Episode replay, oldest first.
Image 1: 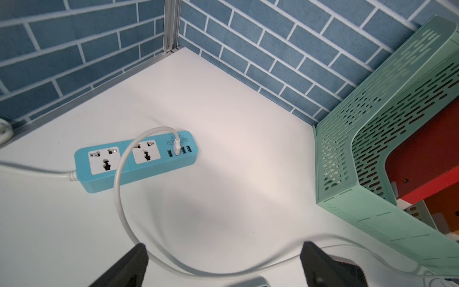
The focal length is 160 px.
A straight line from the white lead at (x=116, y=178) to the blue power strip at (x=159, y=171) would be 0.074 m long.
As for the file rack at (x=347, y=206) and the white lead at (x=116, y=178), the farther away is the file rack.
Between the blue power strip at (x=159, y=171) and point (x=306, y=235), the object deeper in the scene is point (x=306, y=235).
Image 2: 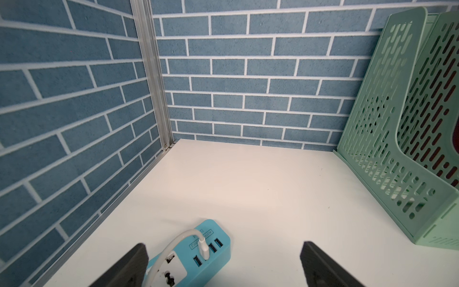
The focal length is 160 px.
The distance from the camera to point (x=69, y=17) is 0.267 m.
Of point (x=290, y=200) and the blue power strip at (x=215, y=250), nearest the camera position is the blue power strip at (x=215, y=250).
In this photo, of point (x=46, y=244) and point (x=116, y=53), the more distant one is point (x=116, y=53).
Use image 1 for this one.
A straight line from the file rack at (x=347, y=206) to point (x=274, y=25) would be 0.395 m long.
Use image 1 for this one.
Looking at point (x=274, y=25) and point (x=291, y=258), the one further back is point (x=274, y=25).
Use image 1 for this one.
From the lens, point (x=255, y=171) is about 0.316 m away.
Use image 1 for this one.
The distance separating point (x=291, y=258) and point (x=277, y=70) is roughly 0.411 m.
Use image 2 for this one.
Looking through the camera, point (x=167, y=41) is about 0.369 m away.
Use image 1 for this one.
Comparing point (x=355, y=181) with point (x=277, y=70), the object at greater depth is point (x=277, y=70).
